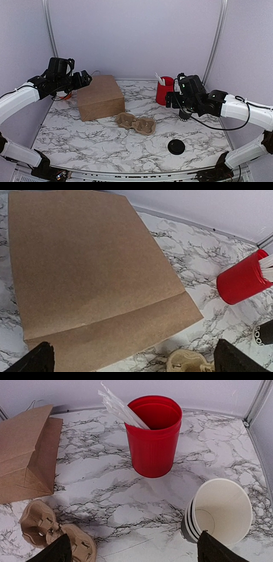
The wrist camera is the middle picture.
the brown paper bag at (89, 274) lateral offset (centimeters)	5.9 to the left
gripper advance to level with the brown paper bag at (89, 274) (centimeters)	15.9
